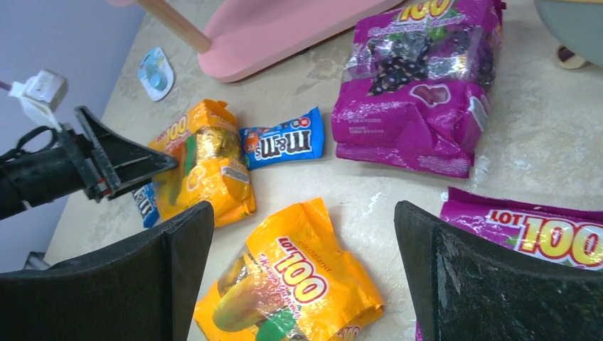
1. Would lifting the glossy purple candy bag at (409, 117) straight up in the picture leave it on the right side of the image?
yes
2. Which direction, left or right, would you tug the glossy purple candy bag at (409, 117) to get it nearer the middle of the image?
left
